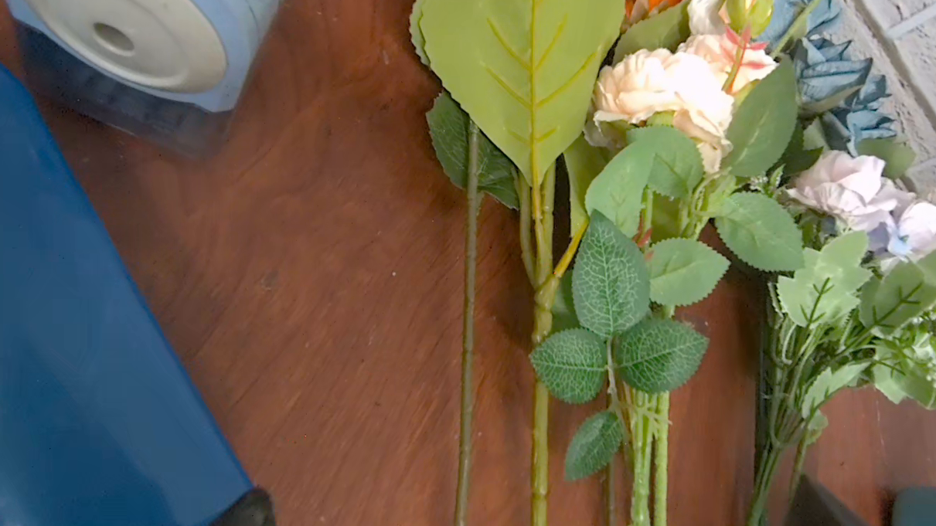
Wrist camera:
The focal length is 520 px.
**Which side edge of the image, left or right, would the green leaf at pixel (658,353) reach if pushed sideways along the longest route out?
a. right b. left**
b

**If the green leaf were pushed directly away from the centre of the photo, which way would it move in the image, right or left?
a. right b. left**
a

